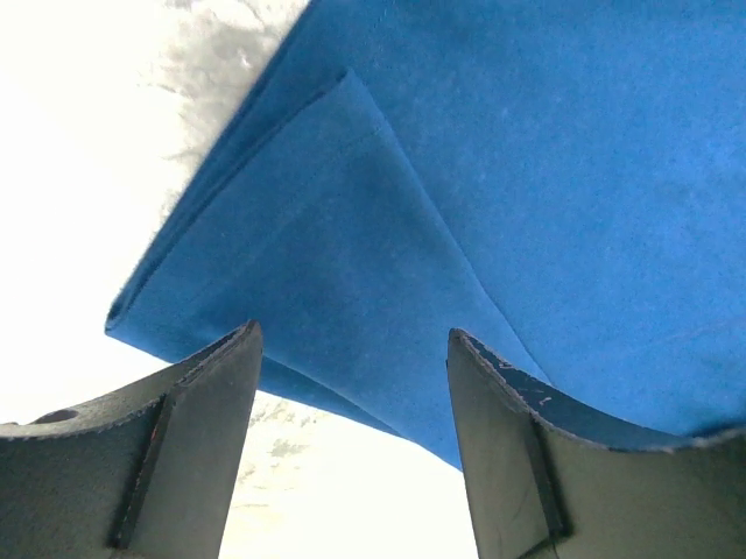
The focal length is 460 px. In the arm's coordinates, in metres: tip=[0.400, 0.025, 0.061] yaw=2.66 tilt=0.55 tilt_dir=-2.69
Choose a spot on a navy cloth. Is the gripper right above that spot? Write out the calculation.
Navy cloth: at (511, 171)
Going straight down, the gripper lands at: (321, 280)
Gap right in the picture ≈ 0.084 m
Gap up in the picture ≈ 0.040 m
Picture right, in the arm's axes = (cos(yaw), sin(yaw)) = (cos(2.66), sin(2.66)) = (-0.886, 0.463)
Picture up, in the arm's axes = (-sin(yaw), cos(yaw)) = (-0.463, -0.886)
Move = gap right × picture right + gap up × picture up = 0.084 × (-0.886, 0.463) + 0.040 × (-0.463, -0.886) = (-0.093, 0.003) m
Target = tip + move = (0.400, 0.025) + (-0.093, 0.003) = (0.307, 0.028) m
Length of the move = √((-0.093)² + 0.003²) = 0.093 m
Lined up (within 0.02 m)? 0.093 ≥ 0.02, so no
